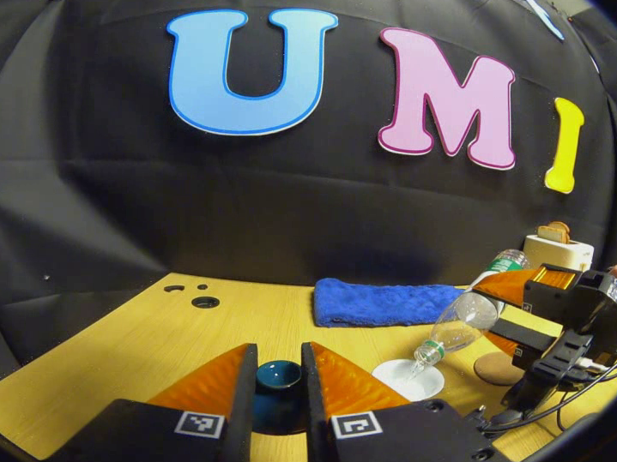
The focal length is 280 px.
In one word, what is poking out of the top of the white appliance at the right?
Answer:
Toast
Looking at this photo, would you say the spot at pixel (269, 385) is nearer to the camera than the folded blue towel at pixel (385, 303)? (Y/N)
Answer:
Y
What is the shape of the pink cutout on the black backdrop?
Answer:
The letter M
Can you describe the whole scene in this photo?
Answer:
Two grippers with orange fingers are working at a light wooden table, one in the foreground holding a dark blue-green cup and the other at the right holding a clear plastic bottle tipped over a white dish. A folded blue towel lies at the back of the table, and a toaster with bread in it stands at the right. Behind the table hangs a black backdrop with large colourful letters on it.
